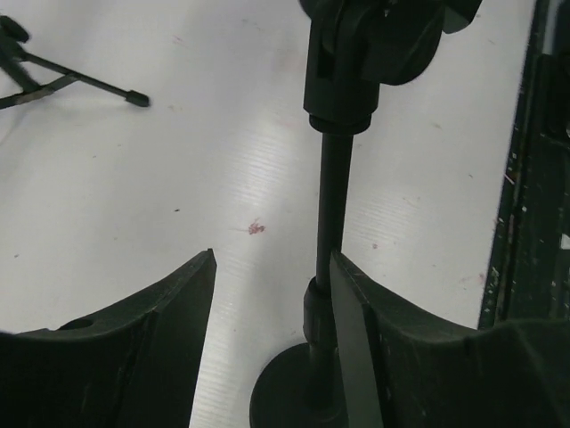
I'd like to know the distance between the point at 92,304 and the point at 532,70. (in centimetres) 54.5
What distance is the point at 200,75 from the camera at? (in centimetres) 37.2
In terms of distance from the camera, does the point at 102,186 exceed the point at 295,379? Yes
